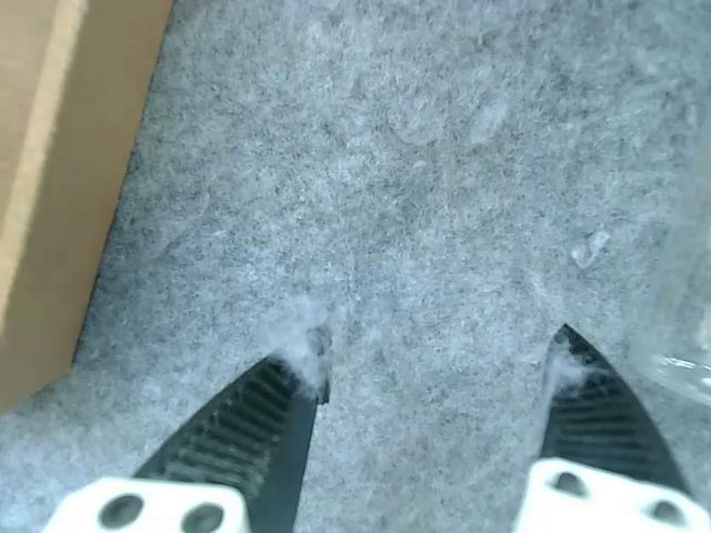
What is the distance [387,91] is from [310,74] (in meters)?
0.022

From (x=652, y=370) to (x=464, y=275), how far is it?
2.40 inches

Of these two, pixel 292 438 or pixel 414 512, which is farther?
pixel 414 512

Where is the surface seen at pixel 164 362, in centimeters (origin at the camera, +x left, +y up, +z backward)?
(5.9, -3.0, -15.6)

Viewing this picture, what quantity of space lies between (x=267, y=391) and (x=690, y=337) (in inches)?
4.78

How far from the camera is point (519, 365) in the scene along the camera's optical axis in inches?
5.84

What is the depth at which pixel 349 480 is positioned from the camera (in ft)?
0.517

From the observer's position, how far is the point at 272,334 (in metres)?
0.152

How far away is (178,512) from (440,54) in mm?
124

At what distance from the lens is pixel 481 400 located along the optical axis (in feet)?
0.495

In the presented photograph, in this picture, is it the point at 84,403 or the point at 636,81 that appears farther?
the point at 84,403

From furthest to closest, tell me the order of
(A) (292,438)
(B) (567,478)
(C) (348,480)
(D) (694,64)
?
(C) (348,480) → (D) (694,64) → (A) (292,438) → (B) (567,478)

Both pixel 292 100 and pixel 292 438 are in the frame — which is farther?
pixel 292 100

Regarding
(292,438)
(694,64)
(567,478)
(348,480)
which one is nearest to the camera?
(567,478)

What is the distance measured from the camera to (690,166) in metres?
0.137

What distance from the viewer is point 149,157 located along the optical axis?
0.148 m

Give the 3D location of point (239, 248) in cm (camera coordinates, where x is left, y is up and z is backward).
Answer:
(3.5, 0.5, -14.9)

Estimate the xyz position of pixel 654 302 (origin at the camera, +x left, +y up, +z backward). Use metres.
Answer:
(-0.085, -0.010, -0.143)

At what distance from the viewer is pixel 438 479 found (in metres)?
0.156

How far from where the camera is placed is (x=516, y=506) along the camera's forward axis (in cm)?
15.5

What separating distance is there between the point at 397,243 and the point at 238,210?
4.8cm

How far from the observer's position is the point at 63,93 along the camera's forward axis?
107 mm

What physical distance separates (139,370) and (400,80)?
118 millimetres
